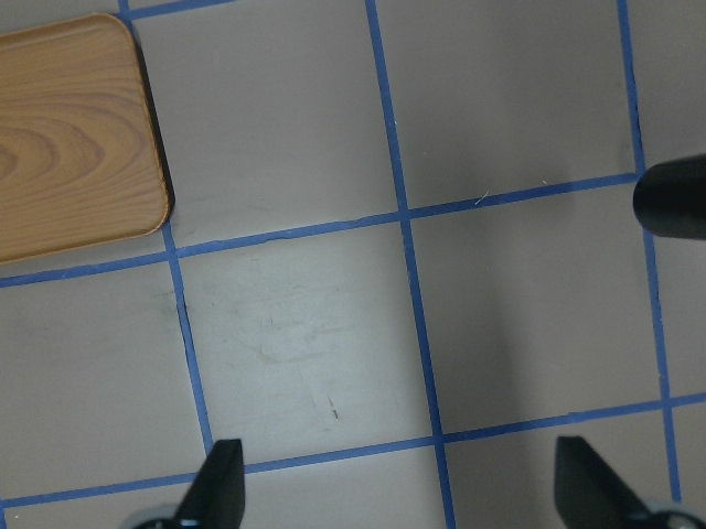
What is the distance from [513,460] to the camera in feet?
1.764

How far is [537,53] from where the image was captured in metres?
0.500

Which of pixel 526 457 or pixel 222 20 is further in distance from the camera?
pixel 526 457

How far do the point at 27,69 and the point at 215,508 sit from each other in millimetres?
547

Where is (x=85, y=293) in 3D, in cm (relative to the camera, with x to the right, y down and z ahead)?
(-28.2, 3.1, 52.7)

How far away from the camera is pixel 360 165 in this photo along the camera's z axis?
0.512 m

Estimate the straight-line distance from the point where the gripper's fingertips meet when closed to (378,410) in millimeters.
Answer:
386

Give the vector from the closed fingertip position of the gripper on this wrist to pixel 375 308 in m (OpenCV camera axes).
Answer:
(0.006, -0.013, 0.364)

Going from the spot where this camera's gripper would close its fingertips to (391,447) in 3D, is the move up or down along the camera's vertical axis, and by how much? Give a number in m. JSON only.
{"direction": "down", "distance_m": 0.136}

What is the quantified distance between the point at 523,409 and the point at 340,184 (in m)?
0.301

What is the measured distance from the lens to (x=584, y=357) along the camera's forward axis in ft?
1.729

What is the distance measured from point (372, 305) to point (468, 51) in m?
0.270

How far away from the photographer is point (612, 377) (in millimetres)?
529

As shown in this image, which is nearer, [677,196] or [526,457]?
[677,196]

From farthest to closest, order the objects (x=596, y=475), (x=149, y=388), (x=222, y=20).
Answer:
(x=149, y=388), (x=222, y=20), (x=596, y=475)

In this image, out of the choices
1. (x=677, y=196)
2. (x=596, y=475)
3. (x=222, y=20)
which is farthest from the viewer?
(x=222, y=20)

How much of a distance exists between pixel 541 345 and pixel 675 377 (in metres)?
0.145

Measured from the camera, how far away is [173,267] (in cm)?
52.3

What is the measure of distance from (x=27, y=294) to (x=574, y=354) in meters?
0.570

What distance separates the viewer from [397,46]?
501 mm

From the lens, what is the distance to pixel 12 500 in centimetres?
54.9

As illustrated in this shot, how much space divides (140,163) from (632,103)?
0.493m

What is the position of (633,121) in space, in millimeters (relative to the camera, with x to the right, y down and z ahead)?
(274, -141, 505)

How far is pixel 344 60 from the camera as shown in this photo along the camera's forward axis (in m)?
0.503

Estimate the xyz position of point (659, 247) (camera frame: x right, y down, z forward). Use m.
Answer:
(0.305, -0.016, 0.516)

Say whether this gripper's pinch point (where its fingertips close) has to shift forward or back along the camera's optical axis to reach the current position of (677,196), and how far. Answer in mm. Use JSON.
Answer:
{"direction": "forward", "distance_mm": 169}

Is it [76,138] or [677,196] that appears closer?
[677,196]
